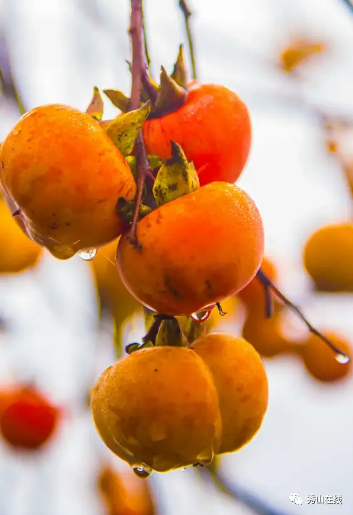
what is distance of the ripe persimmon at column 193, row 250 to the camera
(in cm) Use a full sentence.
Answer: In this image, the depth of the ripe persimmon at column 193, row 250 is roughly 30.7 cm.
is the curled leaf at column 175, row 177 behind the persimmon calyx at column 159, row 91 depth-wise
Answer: No
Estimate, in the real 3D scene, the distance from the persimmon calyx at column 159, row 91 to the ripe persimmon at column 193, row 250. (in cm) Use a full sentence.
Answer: Taking depth into account, the persimmon calyx at column 159, row 91 and the ripe persimmon at column 193, row 250 are 9.8 cm apart.
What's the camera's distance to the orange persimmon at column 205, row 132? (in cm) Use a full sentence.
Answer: The orange persimmon at column 205, row 132 lies at roughly 35.9 cm from the camera.
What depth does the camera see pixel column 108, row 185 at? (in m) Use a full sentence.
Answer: Pixel column 108, row 185 appears at a camera distance of 0.309 m.
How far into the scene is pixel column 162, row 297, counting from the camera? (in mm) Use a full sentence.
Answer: Measured from the camera, pixel column 162, row 297 is 312 mm away.
